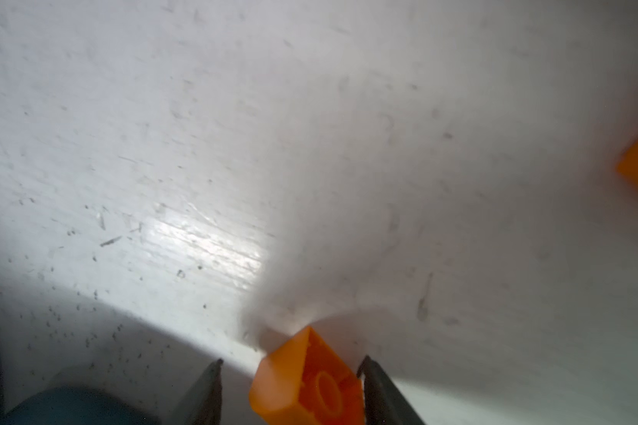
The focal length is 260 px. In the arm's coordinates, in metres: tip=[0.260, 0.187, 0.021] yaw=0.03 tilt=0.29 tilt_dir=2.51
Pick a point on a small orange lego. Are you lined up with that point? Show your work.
Small orange lego: at (309, 395)
Going straight down, the gripper lands at: (291, 374)
Offset right in the picture: about 0.008 m
Offset up in the picture: about 0.006 m, ignoring height (the point only appears below the landing spot because of the viewpoint)
Picture right, in the arm's axes = (cos(yaw), sin(yaw)) = (cos(0.03), sin(0.03)) = (1.000, 0.030)
Picture up, in the arm's axes = (-sin(yaw), cos(yaw)) = (-0.030, 1.000)
Move = offset right * picture right + offset up * picture up = 0.008 * (1.000, 0.030) + 0.006 * (-0.030, 1.000) = (0.008, 0.006) m
Target = tip + move = (0.260, 0.187) + (0.008, 0.006) = (0.268, 0.193) m
Length of the move = sqrt(0.008^2 + 0.006^2) = 0.010 m
Lined up (within 0.02 m)? 0.010 < 0.02, so yes
